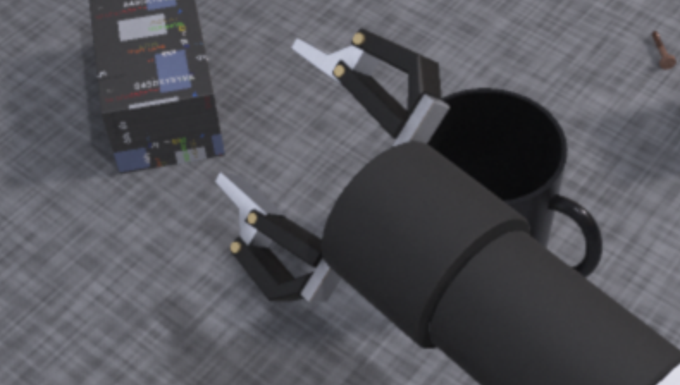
Distance of the spot at (148, 12) from the lens?
a: 38.1 cm
b: 19.3 cm
c: 75.3 cm
d: 9.8 cm
c
Quick one: depth of the spot at (448, 219)?
a: 23.6 cm
b: 59.4 cm
c: 94.2 cm
d: 37.5 cm
d
Quick one: depth of the spot at (224, 227)?
a: 48.1 cm
b: 71.2 cm
b
